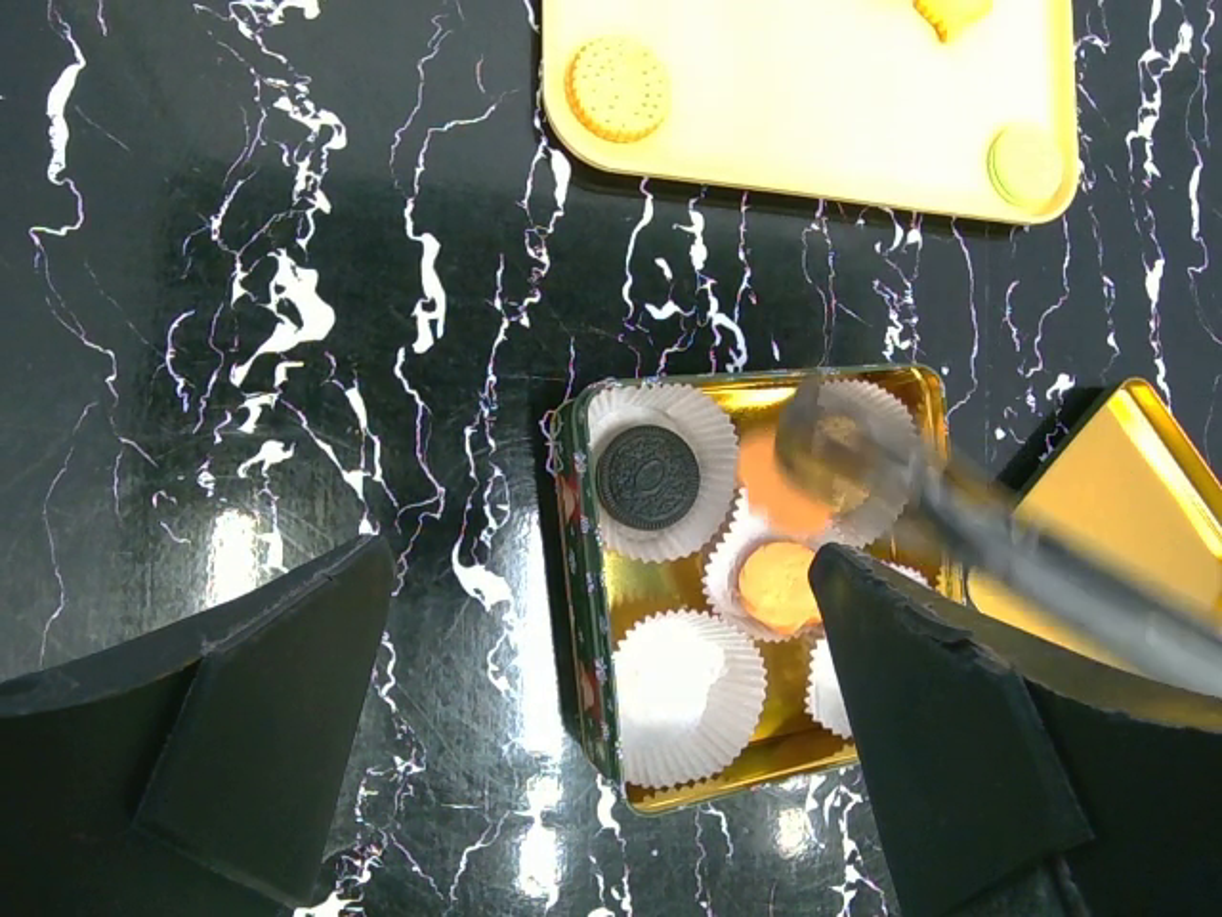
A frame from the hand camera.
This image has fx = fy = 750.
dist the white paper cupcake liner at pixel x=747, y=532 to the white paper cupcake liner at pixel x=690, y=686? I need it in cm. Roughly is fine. about 7 cm
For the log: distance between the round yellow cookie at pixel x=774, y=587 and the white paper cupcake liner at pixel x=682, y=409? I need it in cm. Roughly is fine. about 9 cm
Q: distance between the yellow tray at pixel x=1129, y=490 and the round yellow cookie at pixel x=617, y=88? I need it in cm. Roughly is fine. about 37 cm
